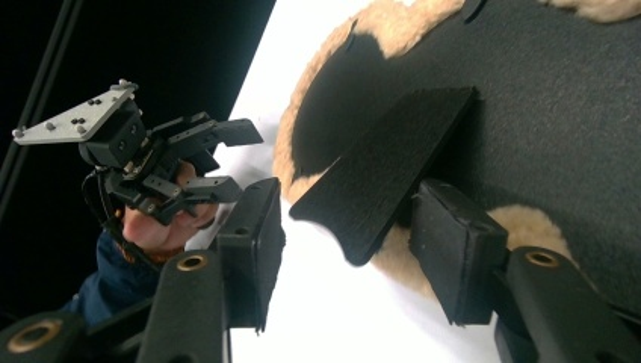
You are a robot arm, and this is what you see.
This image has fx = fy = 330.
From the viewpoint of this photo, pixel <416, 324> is 5 inches away.
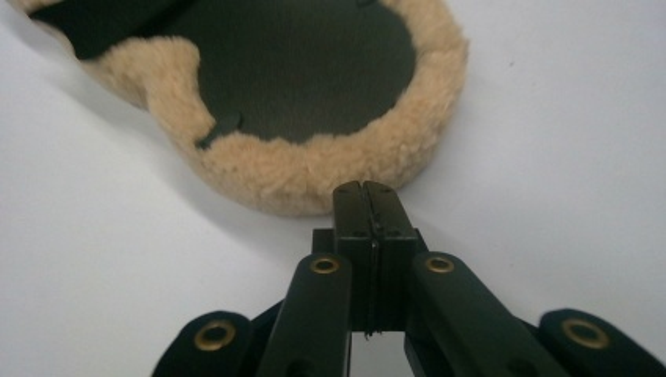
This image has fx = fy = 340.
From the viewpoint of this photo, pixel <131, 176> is 6 inches away.
